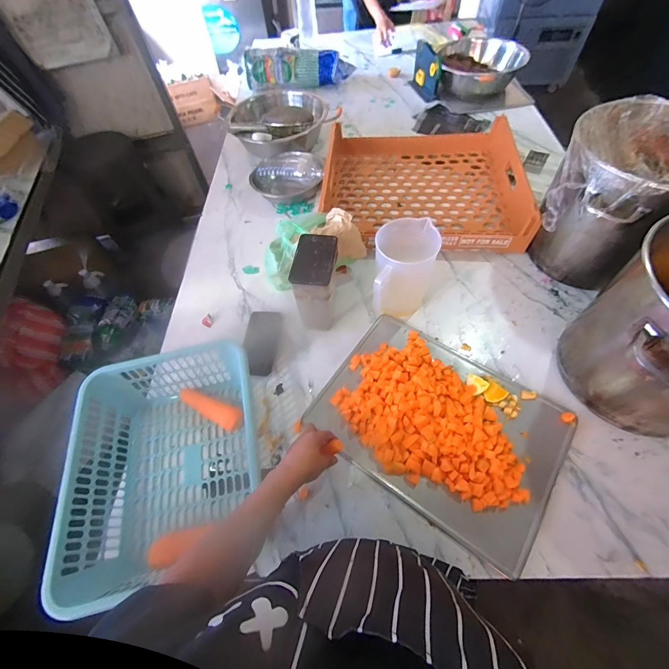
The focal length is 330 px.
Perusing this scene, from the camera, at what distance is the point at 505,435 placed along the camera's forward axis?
25.11 inches

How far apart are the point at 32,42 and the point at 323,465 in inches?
82.23

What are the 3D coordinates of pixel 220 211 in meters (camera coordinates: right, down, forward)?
(-0.368, -0.398, 1.052)

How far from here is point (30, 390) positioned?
1.389 m

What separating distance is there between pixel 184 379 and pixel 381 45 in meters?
1.878

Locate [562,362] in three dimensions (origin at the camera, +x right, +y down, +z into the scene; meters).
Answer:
(0.471, 0.058, 0.673)

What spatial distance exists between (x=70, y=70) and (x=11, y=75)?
0.222 meters

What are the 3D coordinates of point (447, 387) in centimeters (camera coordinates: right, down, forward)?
(23.2, 11.0, 66.9)

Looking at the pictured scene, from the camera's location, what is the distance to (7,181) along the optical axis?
4.131ft

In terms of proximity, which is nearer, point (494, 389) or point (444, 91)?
point (494, 389)

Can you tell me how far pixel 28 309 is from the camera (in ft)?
4.568

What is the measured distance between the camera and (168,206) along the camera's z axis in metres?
2.025

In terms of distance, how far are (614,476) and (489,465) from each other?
219 millimetres

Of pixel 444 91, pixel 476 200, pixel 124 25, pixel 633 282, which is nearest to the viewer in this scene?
pixel 633 282

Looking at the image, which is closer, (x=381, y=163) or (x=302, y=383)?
(x=302, y=383)

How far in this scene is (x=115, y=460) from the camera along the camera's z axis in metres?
0.625

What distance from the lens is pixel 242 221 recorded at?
1028mm

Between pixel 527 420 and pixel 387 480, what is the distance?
0.994 ft

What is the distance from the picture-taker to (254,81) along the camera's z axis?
1456mm

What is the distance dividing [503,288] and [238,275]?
0.704m

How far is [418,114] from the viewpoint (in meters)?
1.276

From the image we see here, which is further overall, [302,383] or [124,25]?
[124,25]

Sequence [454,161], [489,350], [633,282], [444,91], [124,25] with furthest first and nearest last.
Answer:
[124,25]
[444,91]
[454,161]
[489,350]
[633,282]
